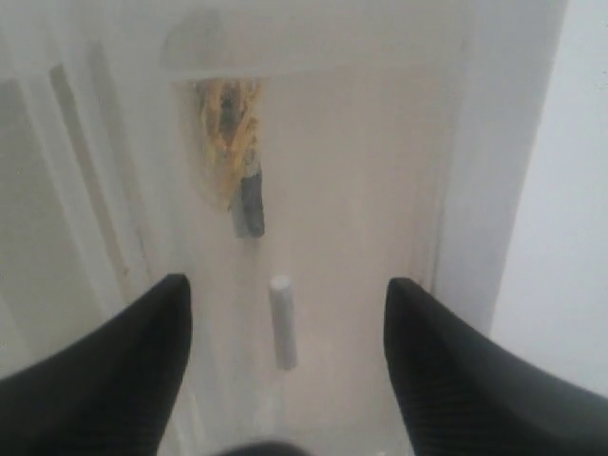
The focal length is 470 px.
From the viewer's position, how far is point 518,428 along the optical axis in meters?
0.058

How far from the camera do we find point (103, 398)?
64 millimetres

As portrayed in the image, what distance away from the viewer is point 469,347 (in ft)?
0.274

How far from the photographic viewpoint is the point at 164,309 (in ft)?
0.314

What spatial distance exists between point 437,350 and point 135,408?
2.15 inches

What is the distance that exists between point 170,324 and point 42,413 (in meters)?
0.042

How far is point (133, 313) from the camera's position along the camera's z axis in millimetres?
93

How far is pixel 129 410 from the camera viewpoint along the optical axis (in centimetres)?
7.6

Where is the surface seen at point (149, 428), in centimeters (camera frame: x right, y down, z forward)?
(-2.8, 4.1, 8.8)

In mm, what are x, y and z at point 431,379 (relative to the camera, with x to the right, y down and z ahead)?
(25, 33, 91)

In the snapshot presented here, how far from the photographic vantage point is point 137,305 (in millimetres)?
95

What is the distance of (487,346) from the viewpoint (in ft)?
0.281

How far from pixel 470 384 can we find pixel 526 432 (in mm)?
17

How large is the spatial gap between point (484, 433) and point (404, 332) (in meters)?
0.039

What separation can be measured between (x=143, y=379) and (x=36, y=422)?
3.0 centimetres

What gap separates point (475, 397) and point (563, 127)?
1.132ft

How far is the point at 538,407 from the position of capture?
0.205ft

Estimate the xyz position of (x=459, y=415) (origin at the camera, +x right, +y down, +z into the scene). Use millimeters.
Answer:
(26, 34, 77)
